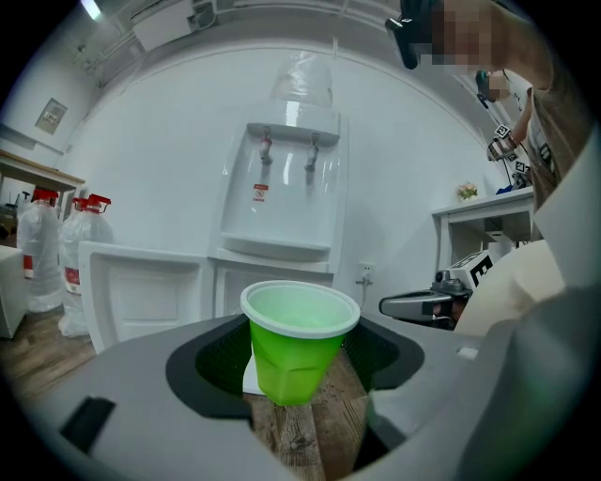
[request] Which is nearer in depth, the spot at pixel <398, 298> or the spot at pixel <240, 257>?
[reply] The spot at pixel <398, 298>.
[request] Which object has the greater depth, the spot at pixel <174, 186> or the spot at pixel <377, 296>?
[reply] The spot at pixel <377, 296>.
[request] How much distance separates the camera from the spot at pixel <232, 116>?
[reply] 50 centimetres.
[request] I'd like to know the distance between the spot at pixel <174, 186> and the spot at pixel <372, 277>.
[reply] 97 centimetres.
[request] distance from camera to the spot at pixel <331, 274>?
[reply] 34 centimetres.
[request] how far is it the spot at pixel <398, 298> to the spot at pixel <232, 116>
[reply] 88 centimetres.
